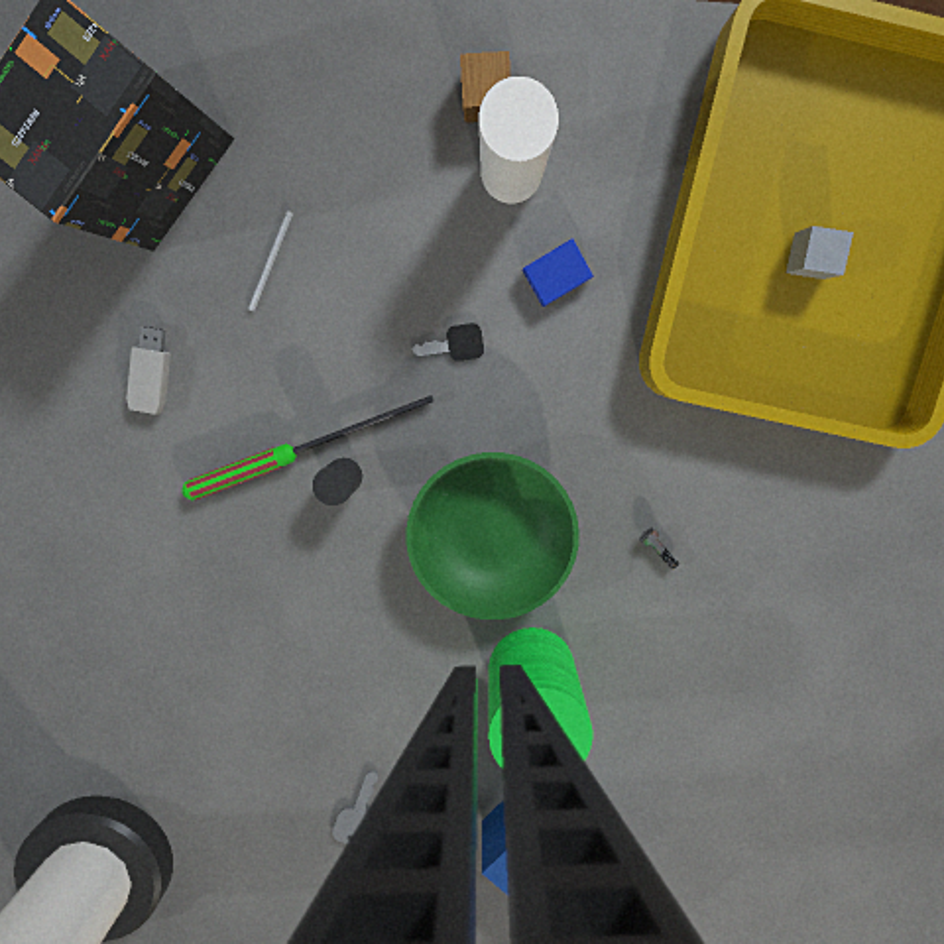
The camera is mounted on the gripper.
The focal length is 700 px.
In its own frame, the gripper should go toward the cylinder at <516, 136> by 14mm right and 153mm up.
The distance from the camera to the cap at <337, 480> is 371mm.
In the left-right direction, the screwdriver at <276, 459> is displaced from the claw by 116mm left.
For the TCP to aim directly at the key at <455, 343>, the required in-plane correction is 16mm left and 67mm up.
